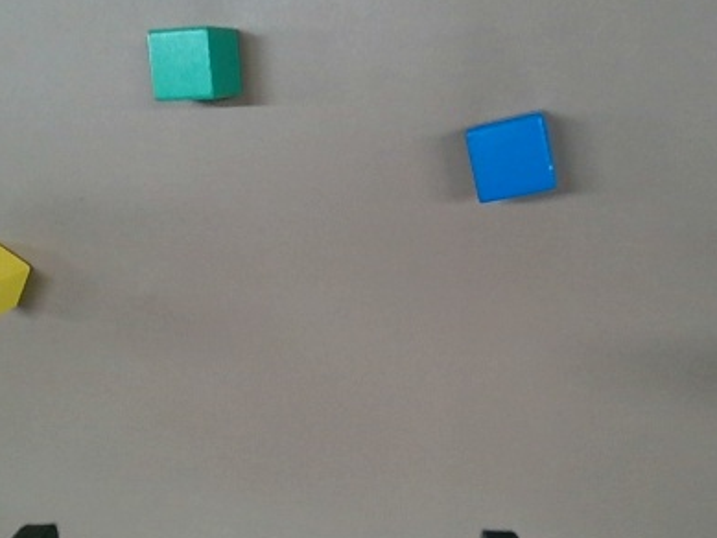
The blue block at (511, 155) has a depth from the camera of 46 cm.
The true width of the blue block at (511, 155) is 5 cm.
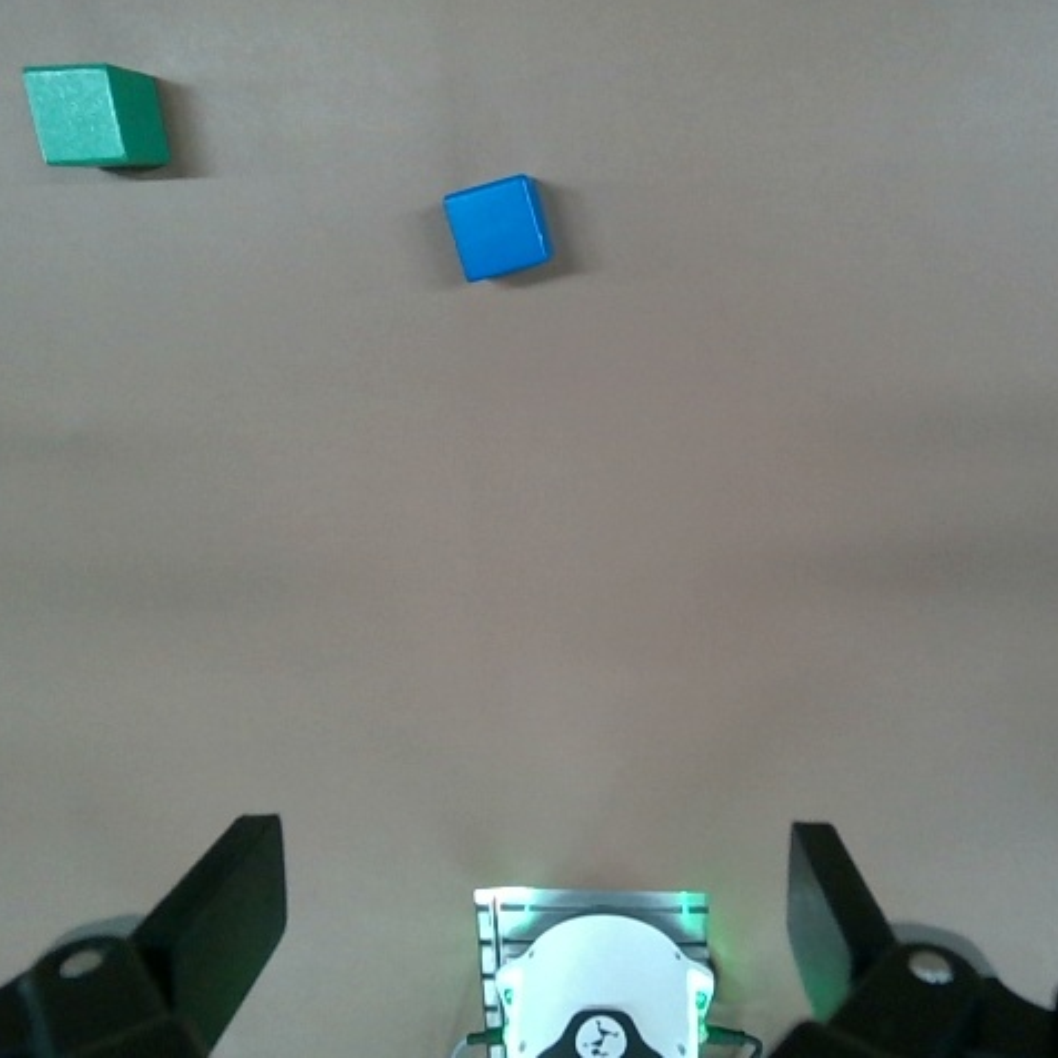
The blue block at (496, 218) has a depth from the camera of 49 cm.
